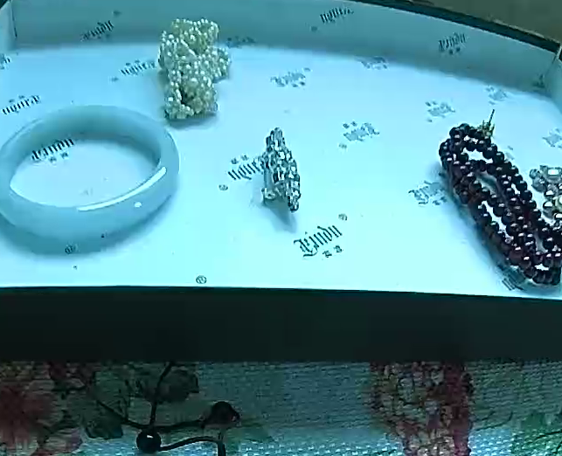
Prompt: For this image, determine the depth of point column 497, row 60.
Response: That's 0.312 meters.

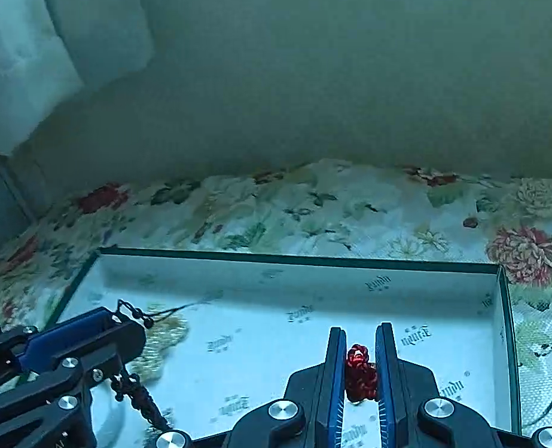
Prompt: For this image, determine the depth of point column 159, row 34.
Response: That's 0.405 meters.

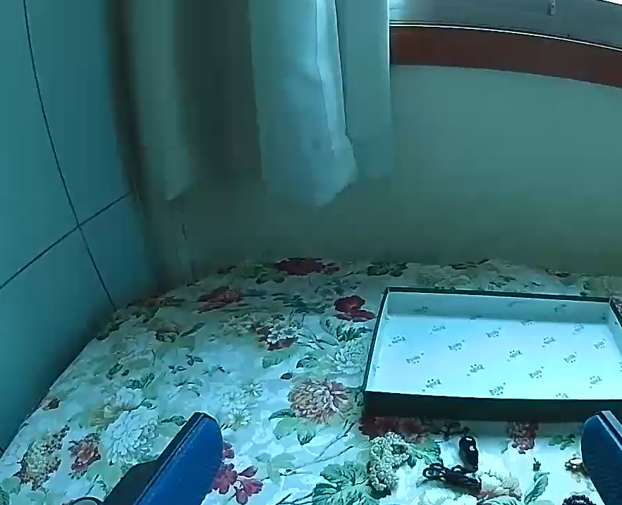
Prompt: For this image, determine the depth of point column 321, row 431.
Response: That's 0.424 meters.

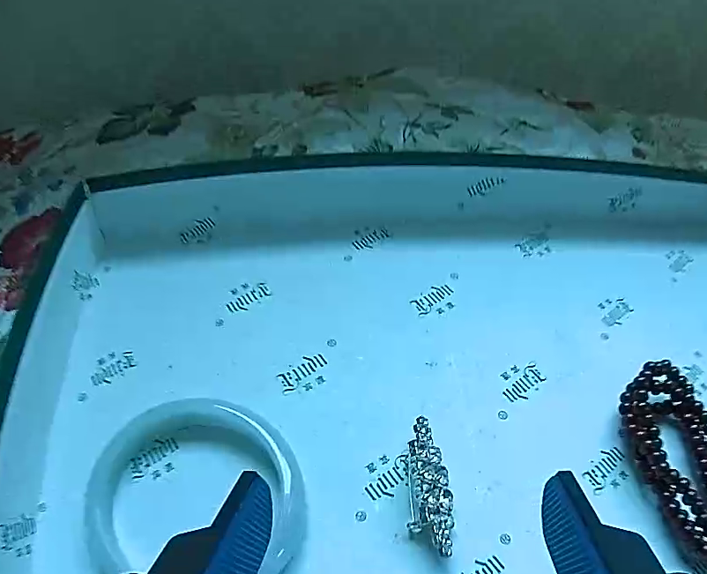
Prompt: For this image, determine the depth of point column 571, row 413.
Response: That's 0.175 meters.

